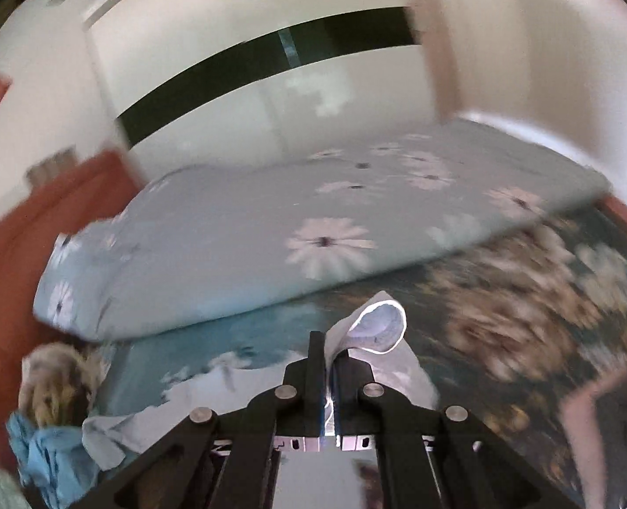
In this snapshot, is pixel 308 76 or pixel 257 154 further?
pixel 257 154

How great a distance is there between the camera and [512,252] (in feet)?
1.467

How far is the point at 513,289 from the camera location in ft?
1.252

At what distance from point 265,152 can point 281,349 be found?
1440 mm

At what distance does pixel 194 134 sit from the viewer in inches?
59.66

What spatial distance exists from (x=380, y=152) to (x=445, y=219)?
25.63 inches

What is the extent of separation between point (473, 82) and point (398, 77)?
5.193 ft

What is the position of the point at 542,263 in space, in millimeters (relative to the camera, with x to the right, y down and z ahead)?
(454, 12, 392)

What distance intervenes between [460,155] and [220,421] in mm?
992

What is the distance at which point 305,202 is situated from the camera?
0.816 m

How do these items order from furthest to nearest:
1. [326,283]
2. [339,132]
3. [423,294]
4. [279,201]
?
[339,132] > [279,201] > [326,283] > [423,294]

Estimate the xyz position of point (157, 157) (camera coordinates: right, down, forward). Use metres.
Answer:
(-1.098, -0.691, 1.573)

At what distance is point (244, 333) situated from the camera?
530 millimetres

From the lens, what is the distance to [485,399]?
0.264m

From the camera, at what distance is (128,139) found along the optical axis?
4.843 ft

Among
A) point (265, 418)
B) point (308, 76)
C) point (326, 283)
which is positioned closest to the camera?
point (265, 418)

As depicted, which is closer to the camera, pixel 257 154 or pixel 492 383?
pixel 492 383

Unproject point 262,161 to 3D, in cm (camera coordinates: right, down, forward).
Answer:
(-33.3, -60.3, 165.1)

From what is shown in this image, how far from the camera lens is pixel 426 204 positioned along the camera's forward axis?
23.35 inches

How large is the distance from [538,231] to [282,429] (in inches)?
26.31

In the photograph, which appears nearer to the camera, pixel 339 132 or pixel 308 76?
pixel 308 76

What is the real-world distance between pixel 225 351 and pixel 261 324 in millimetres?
94

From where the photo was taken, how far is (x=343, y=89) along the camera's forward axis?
1402 millimetres
